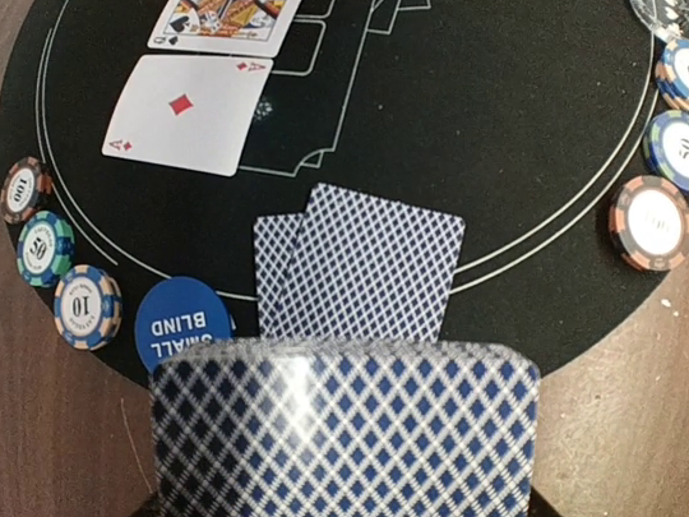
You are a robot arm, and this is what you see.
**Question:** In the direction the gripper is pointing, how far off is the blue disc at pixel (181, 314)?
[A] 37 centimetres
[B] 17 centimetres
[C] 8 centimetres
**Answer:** [C]

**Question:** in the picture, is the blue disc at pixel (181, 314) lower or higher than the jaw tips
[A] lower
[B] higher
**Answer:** [B]

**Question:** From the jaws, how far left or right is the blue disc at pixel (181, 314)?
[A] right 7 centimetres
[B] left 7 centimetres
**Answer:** [B]

